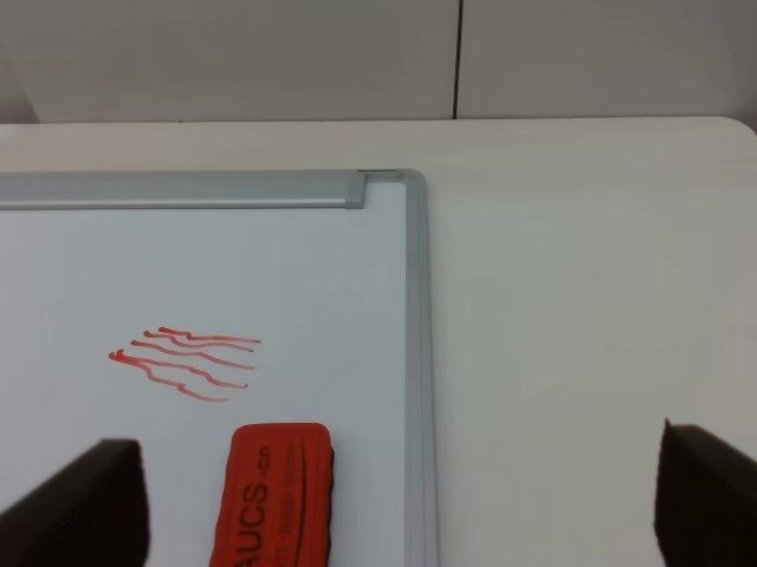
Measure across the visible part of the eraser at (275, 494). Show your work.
True size ≈ 5.5 cm
Opposite edges: (222, 494), (330, 494)
Size in pixels = 330 - 222 = 108 px
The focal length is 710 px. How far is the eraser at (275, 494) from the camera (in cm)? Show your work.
Distance from the camera = focal length × true size / size in pixels = 710 × 5.5 / 108 = 36.2 cm
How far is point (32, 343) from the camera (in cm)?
48.8
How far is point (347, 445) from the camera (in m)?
0.419
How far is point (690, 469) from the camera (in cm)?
10.6
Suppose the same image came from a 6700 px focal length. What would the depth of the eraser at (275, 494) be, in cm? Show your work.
Distance from the camera = focal length × true size / size in pixels = 6700 × 5.5 / 108 = 341.2 cm
